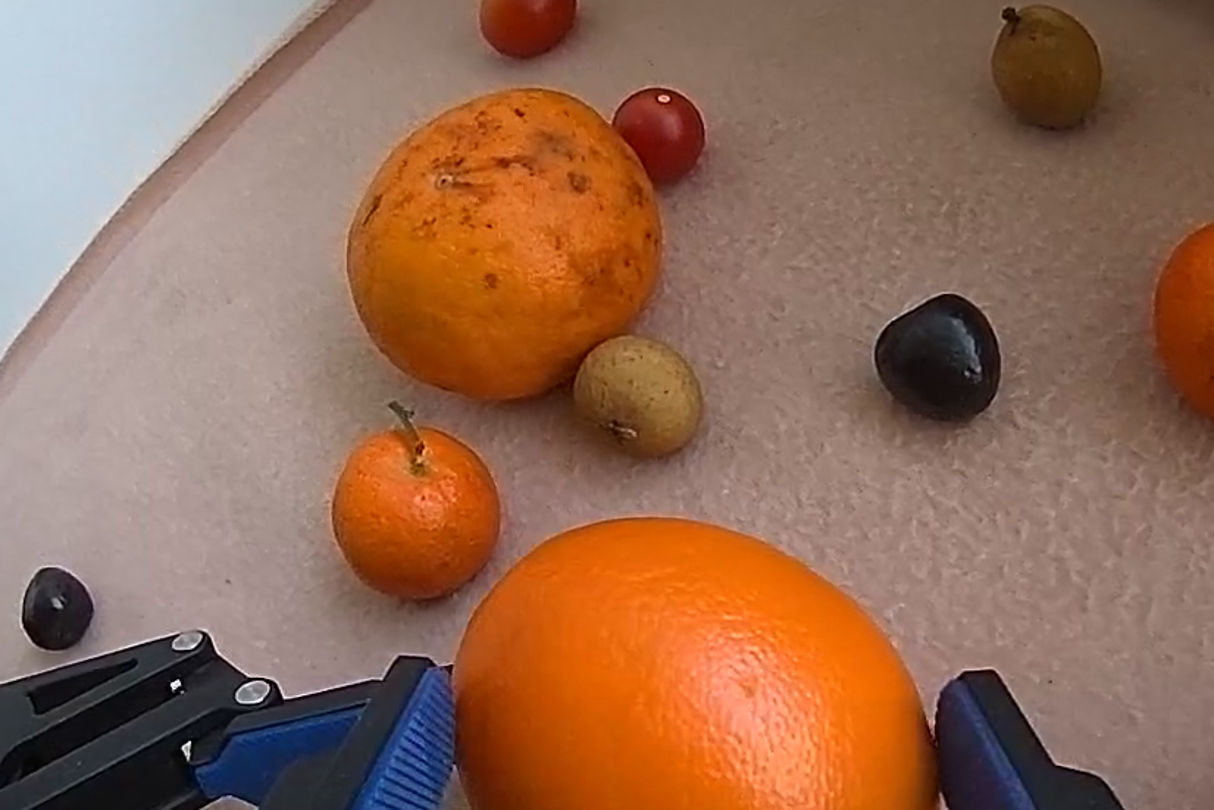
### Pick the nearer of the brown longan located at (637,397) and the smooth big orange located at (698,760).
smooth big orange

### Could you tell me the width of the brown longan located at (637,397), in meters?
0.028

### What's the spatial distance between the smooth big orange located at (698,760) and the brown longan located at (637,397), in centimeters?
9.6

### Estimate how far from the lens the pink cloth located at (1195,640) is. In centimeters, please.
14.0

